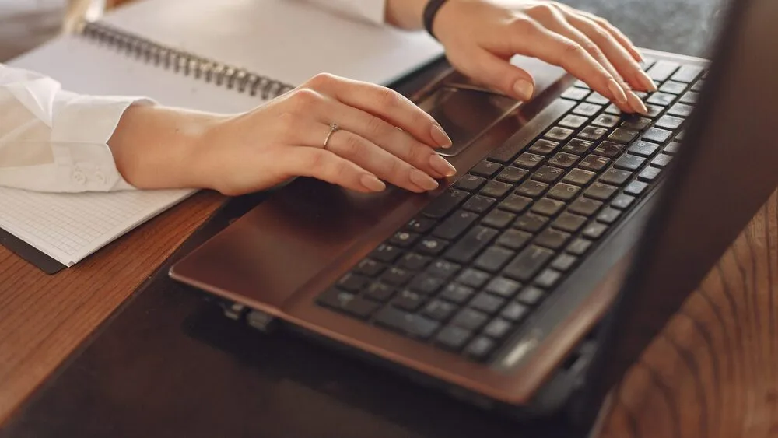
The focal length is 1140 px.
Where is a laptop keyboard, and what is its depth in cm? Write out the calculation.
Pixel: (519, 222)
Edge pixels: (379, 325), (702, 79)
Size in pixels = √((702 − 379)² + (325 − 79)²) = 406 px
Real size ≈ 23.8 cm
Distance from the camera = focal length × real size ÷ size in pixels = 1140 × 23.8 ÷ 406 = 66.8 cm
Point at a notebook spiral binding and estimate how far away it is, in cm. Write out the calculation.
Pixel: (184, 62)
Edge pixels: (82, 28), (289, 90)
Size in pixels = √((289 − 82)² + (90 − 28)²) = 216 px
Real size ≈ 18.2 cm
Distance from the camera = focal length × real size ÷ size in pixels = 1140 × 18.2 ÷ 216 = 96.1 cm
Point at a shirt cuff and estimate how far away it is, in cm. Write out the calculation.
Pixel: (89, 140)
Edge pixels: (86, 190), (91, 96)
Size in pixels = √((91 − 86)² + (190 − 96)²) = 94 px
Real size ≈ 6.8 cm
Distance from the camera = focal length × real size ÷ size in pixels = 1140 × 6.8 ÷ 94 = 82.5 cm
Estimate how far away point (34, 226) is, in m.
0.77
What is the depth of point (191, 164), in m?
0.79
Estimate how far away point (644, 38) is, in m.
0.95
